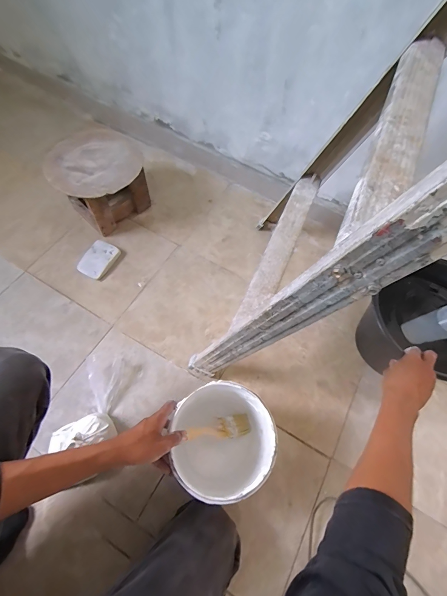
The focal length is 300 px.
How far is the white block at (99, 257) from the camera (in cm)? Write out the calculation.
Edge pixels: (111, 244), (85, 275)
Real size ~ 11.2 cm
Apparent size = sqrt((111 - 85)**2 + (275 - 244)**2) = 40 px
Depth = focal length * real size / apparent size = 300 * 11.2 / 40 = 84.0 cm
